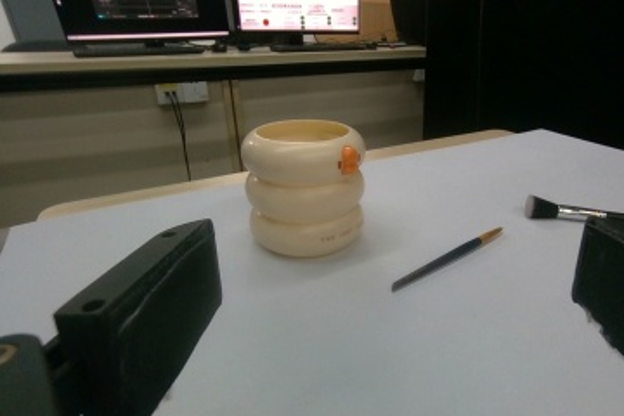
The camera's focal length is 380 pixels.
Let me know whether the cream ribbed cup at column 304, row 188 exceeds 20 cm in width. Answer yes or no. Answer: No.
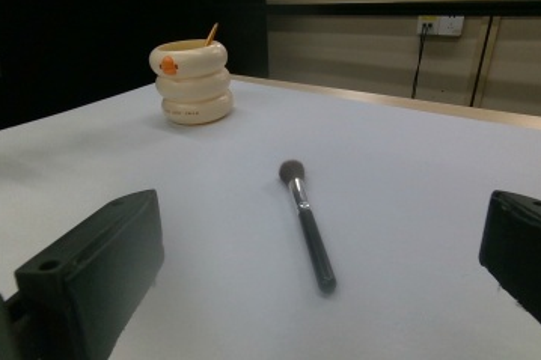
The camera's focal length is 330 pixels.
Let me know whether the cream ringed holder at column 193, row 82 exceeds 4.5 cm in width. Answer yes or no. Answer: Yes.
